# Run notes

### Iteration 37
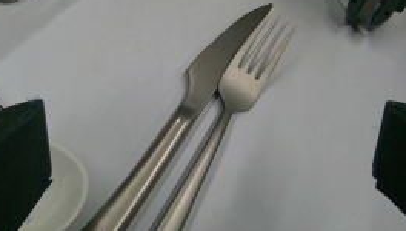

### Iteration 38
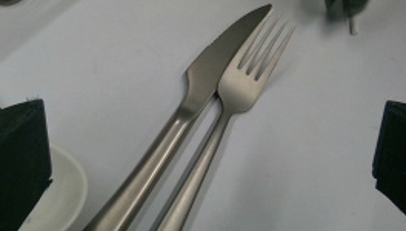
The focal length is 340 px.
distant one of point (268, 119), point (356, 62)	point (356, 62)
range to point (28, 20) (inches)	7.9
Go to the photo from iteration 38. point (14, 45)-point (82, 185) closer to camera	point (82, 185)
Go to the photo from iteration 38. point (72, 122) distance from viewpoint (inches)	6.4
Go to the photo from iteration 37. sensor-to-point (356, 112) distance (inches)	7.7
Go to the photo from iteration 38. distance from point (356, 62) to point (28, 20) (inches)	8.4
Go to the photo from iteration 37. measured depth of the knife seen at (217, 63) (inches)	7.7
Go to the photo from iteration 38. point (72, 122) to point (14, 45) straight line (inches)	2.7
